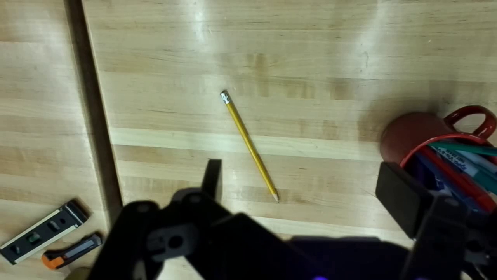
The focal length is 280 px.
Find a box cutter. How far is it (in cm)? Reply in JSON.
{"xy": [72, 250], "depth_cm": 50.8}
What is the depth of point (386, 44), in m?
0.312
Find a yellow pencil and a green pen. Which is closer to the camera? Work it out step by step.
Yellow pencil: at (252, 147), depth ~ 38.0 cm
Green pen: at (459, 148), depth ~ 27.5 cm
Comparison: 27.5 < 38.0
Answer: green pen
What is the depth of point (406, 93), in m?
0.329
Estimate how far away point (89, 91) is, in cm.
39.3
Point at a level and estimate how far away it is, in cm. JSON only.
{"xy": [43, 233], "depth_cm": 49.3}
